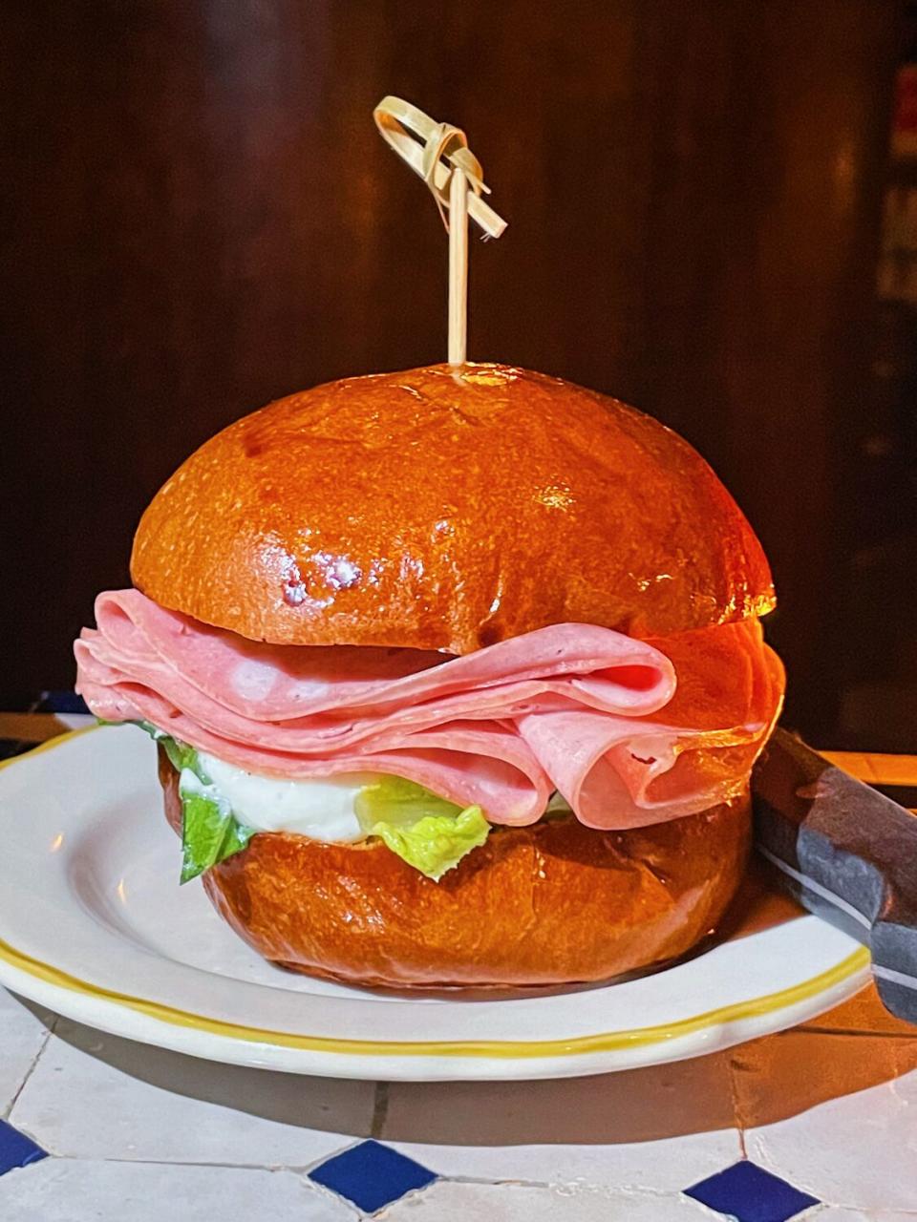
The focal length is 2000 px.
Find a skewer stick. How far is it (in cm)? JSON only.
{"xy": [449, 192], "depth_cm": 37.9}
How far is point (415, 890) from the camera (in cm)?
33.7
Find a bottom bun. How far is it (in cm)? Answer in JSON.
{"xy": [481, 902], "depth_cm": 33.7}
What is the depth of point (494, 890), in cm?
33.7
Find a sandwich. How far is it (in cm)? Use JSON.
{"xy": [446, 682], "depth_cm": 33.2}
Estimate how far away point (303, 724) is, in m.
0.34
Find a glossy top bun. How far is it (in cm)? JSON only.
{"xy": [449, 516], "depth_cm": 33.3}
